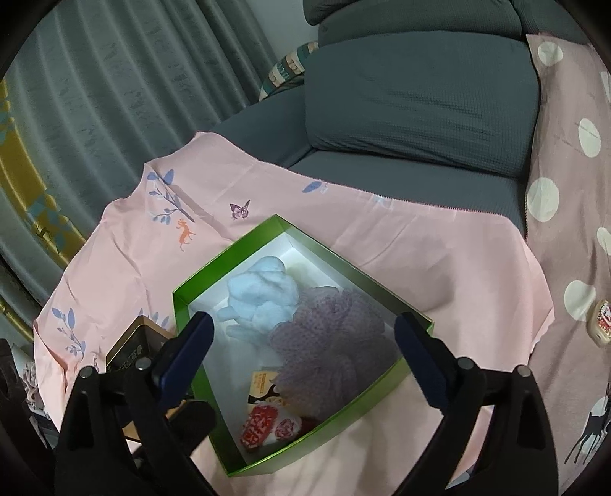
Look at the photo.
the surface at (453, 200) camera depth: 34.4 cm
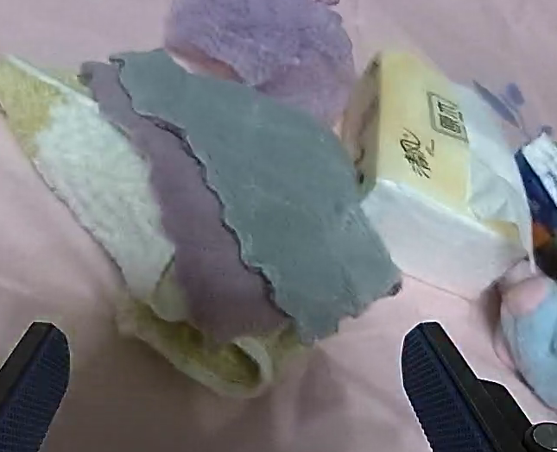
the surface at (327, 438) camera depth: 18.4 cm
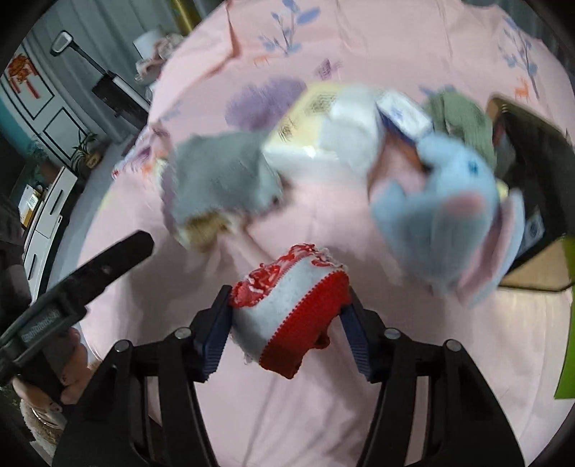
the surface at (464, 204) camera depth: 7.5 cm
